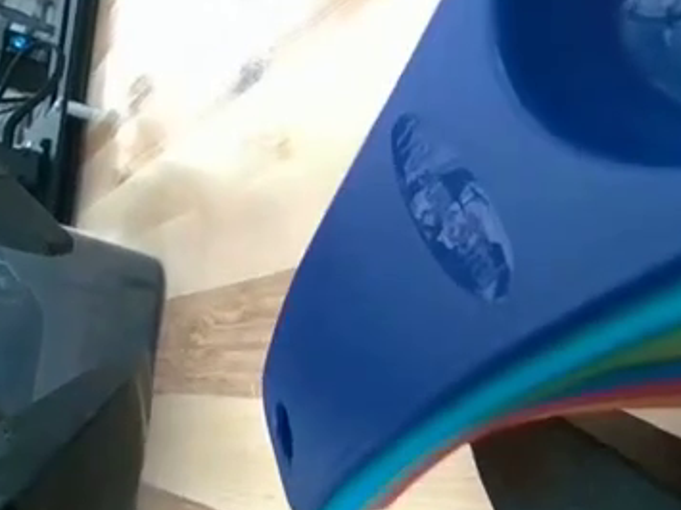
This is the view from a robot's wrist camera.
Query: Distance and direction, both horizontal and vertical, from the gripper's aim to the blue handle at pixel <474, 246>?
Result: right by 0.012 meters, up by 0.036 meters
